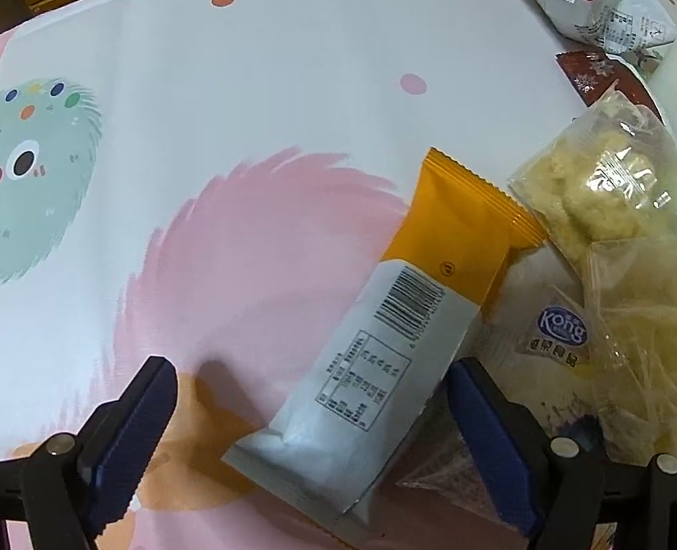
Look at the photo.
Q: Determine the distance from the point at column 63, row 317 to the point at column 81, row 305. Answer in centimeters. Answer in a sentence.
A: Taking depth into account, the point at column 63, row 317 and the point at column 81, row 305 are 1.0 centimeters apart.
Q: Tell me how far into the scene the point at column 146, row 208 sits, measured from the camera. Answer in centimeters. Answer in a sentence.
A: The depth of the point at column 146, row 208 is 14.6 centimeters.
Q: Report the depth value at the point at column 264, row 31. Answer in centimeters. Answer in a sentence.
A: The depth of the point at column 264, row 31 is 17.3 centimeters.
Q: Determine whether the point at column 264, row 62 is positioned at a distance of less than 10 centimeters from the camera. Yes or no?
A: No.
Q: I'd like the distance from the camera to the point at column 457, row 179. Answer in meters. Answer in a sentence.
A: The camera sees the point at column 457, row 179 at a depth of 0.140 meters.
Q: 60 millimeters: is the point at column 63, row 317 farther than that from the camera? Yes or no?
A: Yes.
